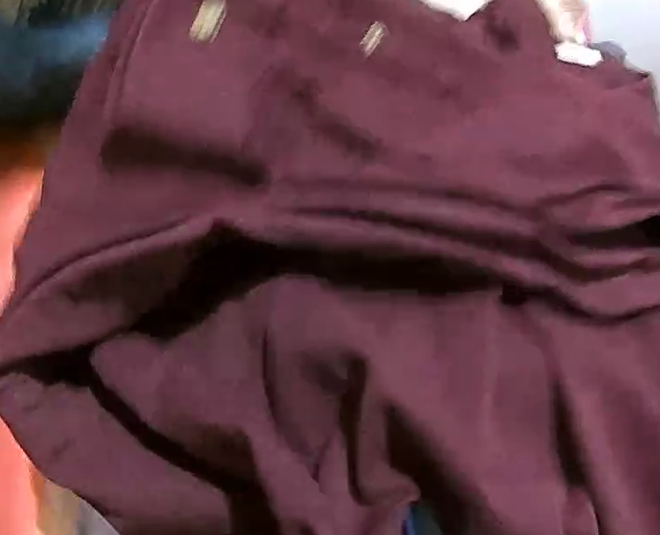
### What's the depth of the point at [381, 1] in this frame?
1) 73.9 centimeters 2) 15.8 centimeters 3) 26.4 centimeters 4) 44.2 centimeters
3

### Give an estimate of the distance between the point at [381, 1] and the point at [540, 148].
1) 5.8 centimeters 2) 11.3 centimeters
2

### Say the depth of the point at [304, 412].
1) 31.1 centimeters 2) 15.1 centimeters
2

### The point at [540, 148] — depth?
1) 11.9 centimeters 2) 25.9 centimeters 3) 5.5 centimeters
2

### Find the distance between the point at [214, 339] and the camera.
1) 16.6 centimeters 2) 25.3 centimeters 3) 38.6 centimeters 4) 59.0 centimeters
1

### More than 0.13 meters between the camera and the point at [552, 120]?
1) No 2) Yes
2

